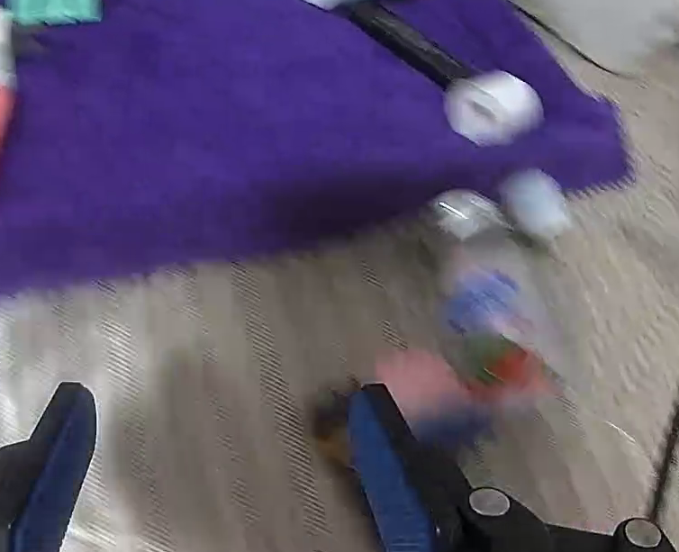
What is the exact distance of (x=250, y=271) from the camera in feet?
0.656

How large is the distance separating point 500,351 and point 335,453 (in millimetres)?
65

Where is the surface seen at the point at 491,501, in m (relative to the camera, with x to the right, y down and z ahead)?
(0.025, 0.035, 0.081)

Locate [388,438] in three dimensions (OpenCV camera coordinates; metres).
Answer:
(0.010, 0.029, 0.098)

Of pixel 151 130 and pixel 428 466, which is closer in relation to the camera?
pixel 428 466

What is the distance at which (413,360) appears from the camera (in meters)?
0.180

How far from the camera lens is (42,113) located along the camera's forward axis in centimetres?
20.3

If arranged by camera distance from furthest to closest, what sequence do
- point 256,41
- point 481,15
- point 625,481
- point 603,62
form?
1. point 603,62
2. point 481,15
3. point 256,41
4. point 625,481

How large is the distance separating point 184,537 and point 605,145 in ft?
0.819

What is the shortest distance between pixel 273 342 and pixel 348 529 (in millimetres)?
69

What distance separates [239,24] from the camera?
0.262 m

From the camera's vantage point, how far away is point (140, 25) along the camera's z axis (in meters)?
0.244

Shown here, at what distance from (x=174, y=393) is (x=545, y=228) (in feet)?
0.555

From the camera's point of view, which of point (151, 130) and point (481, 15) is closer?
point (151, 130)

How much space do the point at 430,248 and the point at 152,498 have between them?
14.4cm

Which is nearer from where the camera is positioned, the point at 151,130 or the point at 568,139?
the point at 151,130

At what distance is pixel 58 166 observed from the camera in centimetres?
19.3

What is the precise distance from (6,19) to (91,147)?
0.076 metres

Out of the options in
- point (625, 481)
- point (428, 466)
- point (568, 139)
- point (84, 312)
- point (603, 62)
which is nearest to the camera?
point (428, 466)

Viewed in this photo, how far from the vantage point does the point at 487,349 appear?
0.186m

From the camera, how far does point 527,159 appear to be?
227mm

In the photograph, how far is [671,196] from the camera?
0.308m

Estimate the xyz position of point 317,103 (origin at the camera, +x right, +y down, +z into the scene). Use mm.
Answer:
(-8, -79, 247)
